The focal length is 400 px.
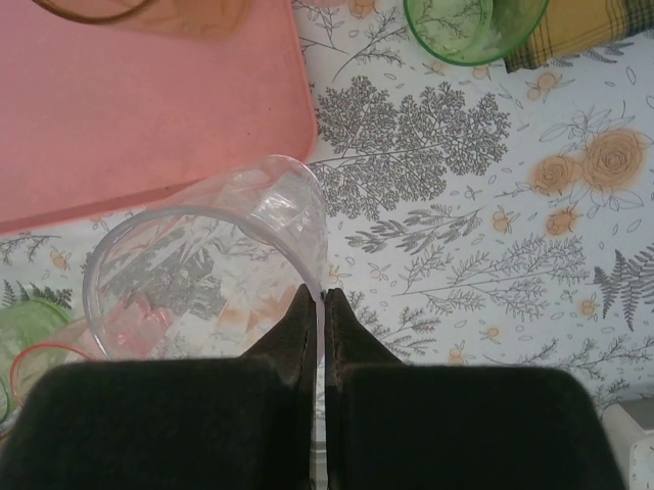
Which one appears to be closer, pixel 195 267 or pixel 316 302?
pixel 316 302

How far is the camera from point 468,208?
314mm

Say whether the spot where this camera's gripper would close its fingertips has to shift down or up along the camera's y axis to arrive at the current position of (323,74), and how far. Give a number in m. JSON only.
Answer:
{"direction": "up", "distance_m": 0.142}

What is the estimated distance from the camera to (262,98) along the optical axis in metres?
0.30

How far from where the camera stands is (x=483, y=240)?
32.2 centimetres

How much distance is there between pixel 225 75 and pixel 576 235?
29.6 cm

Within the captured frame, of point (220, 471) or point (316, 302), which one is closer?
point (220, 471)

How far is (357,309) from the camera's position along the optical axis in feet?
1.15

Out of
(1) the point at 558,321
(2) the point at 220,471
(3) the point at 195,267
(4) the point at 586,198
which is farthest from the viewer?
(1) the point at 558,321

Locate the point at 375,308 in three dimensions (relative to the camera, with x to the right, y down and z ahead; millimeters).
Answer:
(40, 57, 350)

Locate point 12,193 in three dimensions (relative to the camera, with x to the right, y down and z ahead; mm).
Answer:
(-269, -43, 339)

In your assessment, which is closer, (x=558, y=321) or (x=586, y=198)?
(x=586, y=198)

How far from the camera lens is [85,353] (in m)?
0.28

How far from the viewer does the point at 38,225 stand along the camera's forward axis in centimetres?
34.6

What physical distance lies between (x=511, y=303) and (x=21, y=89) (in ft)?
1.41

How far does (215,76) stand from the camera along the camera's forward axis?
0.964ft

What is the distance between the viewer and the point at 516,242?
320 millimetres

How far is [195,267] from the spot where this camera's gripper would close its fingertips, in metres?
0.06

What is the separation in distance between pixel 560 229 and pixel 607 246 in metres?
0.04

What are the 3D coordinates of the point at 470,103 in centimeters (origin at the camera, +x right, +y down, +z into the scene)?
(10.2, -10.1, 28.9)

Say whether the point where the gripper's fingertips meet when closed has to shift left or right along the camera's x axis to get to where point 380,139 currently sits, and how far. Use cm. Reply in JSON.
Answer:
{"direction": "right", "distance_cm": 4.1}

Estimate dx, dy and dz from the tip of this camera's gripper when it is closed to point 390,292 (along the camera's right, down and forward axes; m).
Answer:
(0.054, 0.023, 0.194)

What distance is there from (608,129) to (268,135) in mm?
248

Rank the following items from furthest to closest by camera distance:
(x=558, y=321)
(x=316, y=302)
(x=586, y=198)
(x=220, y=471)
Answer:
(x=558, y=321)
(x=586, y=198)
(x=316, y=302)
(x=220, y=471)

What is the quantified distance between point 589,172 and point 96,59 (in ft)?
1.24

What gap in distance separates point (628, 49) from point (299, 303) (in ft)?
0.98

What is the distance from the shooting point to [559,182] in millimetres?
302
